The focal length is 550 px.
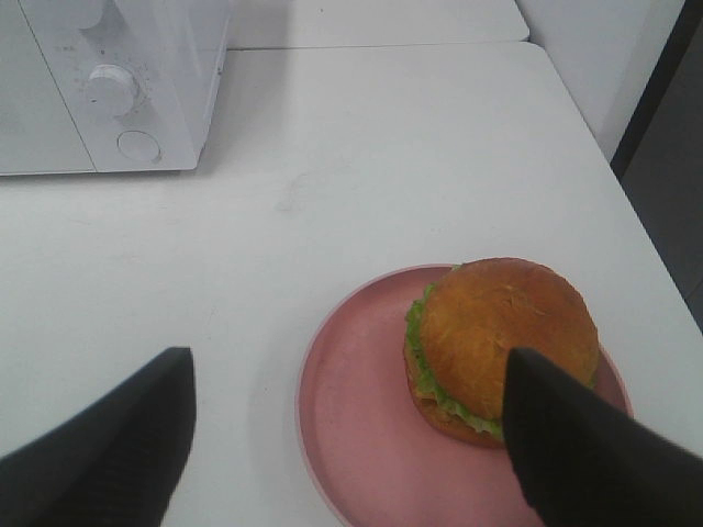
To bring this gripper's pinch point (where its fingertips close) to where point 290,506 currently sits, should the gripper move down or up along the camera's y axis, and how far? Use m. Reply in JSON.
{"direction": "down", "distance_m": 0.128}

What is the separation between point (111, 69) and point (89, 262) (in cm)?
15.9

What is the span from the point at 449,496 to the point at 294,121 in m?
0.406

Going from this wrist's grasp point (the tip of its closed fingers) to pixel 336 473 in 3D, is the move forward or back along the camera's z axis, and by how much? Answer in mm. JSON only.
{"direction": "forward", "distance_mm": 217}

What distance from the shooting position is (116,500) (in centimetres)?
8.0

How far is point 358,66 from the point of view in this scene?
66.7 cm

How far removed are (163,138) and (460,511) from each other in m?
0.379

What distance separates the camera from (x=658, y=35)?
0.486 m

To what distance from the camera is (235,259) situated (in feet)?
1.526

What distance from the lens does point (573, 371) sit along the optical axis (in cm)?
29.4

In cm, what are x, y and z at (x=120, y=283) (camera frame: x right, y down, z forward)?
(-18.9, 3.4, 45.0)

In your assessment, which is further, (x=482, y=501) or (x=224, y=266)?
(x=224, y=266)

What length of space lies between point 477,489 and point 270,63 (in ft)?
1.739

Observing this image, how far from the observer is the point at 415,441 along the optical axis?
0.352 metres

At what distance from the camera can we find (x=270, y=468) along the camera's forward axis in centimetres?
35.0

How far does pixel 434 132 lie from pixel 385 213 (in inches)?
5.25

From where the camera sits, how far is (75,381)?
0.393 metres

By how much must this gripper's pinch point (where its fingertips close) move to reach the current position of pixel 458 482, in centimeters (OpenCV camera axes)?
(6.4, 11.4, 21.5)

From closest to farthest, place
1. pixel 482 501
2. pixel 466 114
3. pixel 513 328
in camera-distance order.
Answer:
pixel 513 328 → pixel 482 501 → pixel 466 114

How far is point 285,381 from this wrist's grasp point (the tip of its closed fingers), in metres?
0.282

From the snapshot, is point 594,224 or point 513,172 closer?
point 594,224

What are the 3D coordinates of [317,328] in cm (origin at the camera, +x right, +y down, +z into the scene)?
(-2.4, 6.0, 38.2)

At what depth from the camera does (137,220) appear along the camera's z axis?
19.61 inches

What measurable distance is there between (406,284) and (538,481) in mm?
312

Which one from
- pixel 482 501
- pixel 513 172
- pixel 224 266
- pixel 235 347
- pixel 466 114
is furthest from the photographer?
pixel 466 114

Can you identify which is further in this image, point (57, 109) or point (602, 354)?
point (57, 109)

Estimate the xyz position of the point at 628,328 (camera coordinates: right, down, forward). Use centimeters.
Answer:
(20.8, 6.5, 41.7)
